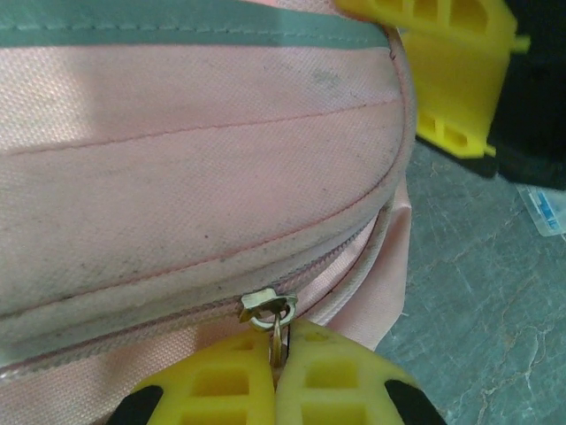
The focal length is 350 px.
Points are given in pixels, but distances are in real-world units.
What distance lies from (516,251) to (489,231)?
0.03 meters

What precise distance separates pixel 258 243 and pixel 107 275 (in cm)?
3.0

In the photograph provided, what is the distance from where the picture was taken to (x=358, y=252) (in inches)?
4.52

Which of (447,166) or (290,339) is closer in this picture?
(290,339)

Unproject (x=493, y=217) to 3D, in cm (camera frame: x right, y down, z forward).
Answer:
(17.5, 0.3, 28.2)

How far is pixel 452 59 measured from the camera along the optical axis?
11.8 cm

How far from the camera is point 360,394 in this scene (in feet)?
0.20

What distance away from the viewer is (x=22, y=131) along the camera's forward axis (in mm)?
65

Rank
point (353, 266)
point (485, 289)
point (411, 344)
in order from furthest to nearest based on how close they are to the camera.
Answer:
point (485, 289) → point (411, 344) → point (353, 266)

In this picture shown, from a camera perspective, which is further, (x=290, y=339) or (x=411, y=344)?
(x=411, y=344)

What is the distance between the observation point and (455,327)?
0.773ft

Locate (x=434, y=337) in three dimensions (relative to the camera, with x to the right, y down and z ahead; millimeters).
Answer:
(102, 81, 226)

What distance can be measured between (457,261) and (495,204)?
0.243ft

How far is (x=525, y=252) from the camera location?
28.7cm

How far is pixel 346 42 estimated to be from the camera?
101 millimetres

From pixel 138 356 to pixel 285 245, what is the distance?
0.05 m

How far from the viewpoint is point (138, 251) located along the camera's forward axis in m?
0.07

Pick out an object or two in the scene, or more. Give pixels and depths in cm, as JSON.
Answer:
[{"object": "slider", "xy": [267, 305], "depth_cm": 8.0}, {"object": "packet", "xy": [544, 208], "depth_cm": 29.6}]
